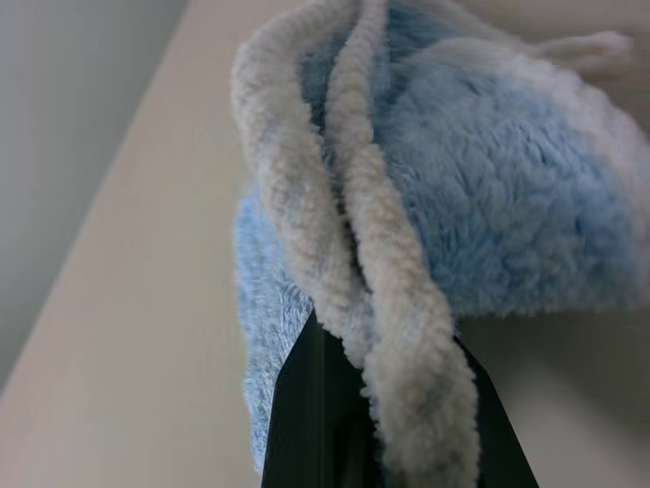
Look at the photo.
* **depth reading for pixel (317, 330):** 61mm
* **measured depth of pixel (492, 161):** 70mm
* **direct distance pixel (317, 330)–pixel (269, 340):** 51mm
* **nearer the camera, pixel (269, 340) or pixel (262, 139):** Pixel (262, 139)
* **pixel (295, 261) distance to camera:** 61mm
* **viewer distance to pixel (306, 237):** 60mm
* **Euclidean distance pixel (317, 167) to pixel (262, 139):** 10mm
